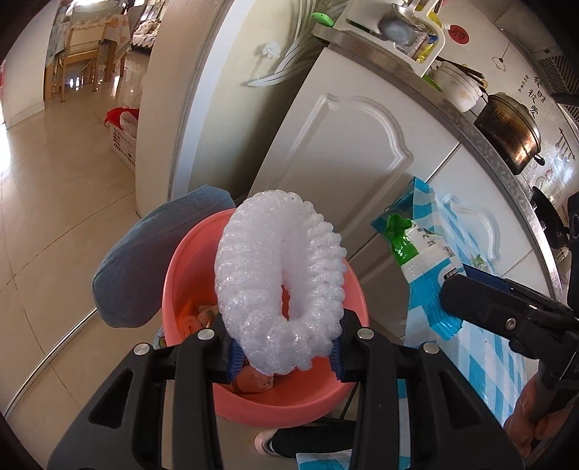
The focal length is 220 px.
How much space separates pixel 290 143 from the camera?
584 millimetres

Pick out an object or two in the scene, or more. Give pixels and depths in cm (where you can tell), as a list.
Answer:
- blue cloth [145,260]: 20.4 cm
- white foam net [280,286]

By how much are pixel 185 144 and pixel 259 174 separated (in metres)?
0.316

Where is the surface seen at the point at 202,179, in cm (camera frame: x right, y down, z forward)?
(-24.5, -16.7, 60.3)

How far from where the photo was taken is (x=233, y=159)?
2.193 feet

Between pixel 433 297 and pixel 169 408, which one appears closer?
pixel 433 297

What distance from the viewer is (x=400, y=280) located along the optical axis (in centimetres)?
63.8

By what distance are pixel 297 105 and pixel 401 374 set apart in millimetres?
604

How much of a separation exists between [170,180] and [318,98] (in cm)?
41.8

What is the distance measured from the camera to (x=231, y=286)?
0.240ft

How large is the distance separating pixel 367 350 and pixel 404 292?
0.706 metres

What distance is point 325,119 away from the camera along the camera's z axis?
1.651 feet

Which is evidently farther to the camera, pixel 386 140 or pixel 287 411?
pixel 386 140

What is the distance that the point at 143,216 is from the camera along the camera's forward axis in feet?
2.219

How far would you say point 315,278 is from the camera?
9.0 cm

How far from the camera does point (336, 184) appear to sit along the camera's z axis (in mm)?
585

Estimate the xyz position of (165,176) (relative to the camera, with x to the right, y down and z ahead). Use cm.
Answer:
(-29.3, -14.4, 47.0)

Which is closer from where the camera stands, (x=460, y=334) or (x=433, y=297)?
(x=460, y=334)
